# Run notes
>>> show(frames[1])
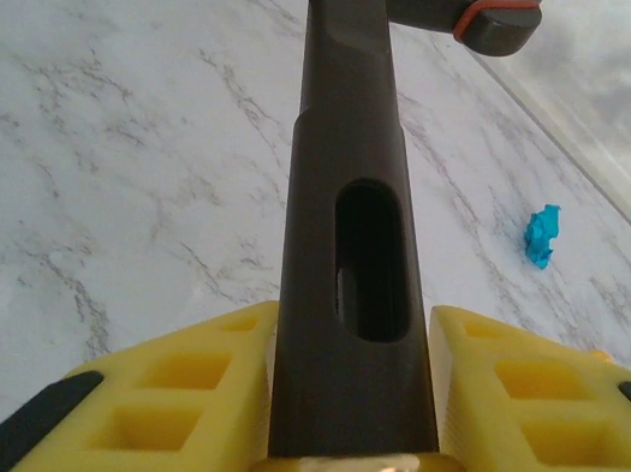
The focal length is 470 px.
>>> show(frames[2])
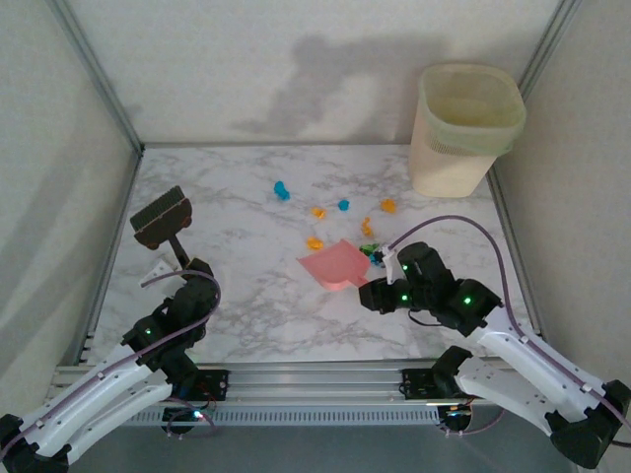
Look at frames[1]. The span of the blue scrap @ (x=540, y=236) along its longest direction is 58 millimeters.
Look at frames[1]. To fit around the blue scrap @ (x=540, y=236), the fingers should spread 27 millimeters.
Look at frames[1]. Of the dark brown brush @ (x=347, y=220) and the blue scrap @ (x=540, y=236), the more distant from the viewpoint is the blue scrap.
